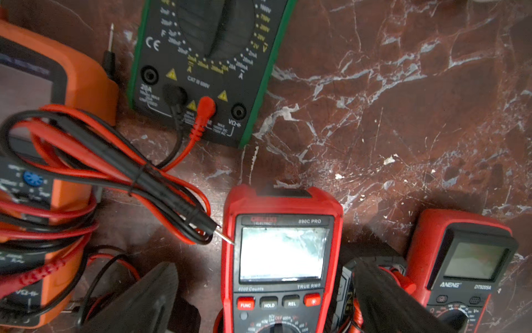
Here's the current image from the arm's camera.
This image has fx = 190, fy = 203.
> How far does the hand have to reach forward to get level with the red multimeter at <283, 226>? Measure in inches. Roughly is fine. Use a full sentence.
The forward distance from the fingertips along the gripper's pointing direction to the red multimeter at <283, 226> is 1 inch.
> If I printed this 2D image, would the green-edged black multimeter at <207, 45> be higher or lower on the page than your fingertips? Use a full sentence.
The green-edged black multimeter at <207, 45> is higher in the 2D image.
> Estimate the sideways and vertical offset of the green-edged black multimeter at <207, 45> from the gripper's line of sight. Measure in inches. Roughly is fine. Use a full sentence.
To center the green-edged black multimeter at <207, 45> on the tool axis, the gripper moves 1 inch to the left and 4 inches up.
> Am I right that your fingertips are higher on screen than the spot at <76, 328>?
Yes.
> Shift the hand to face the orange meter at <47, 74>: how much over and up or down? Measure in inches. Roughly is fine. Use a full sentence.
Lining up the fingers on the orange meter at <47, 74> means moving them 4 inches to the left and 3 inches up.
